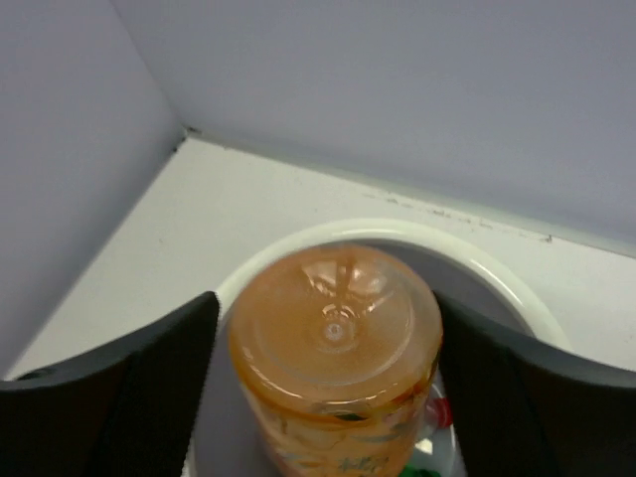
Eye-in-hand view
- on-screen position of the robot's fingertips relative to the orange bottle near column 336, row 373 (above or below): above
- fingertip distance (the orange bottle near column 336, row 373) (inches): 1.6
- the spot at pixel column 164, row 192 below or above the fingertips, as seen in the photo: above
